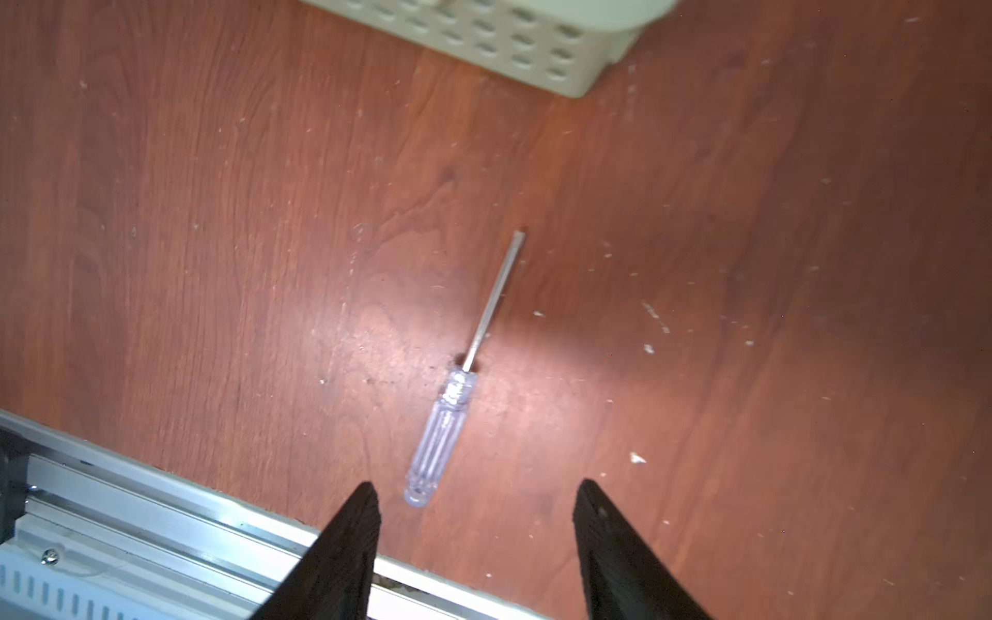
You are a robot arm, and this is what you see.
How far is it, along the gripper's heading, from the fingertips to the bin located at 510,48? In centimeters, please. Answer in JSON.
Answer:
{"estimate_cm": 9.5}
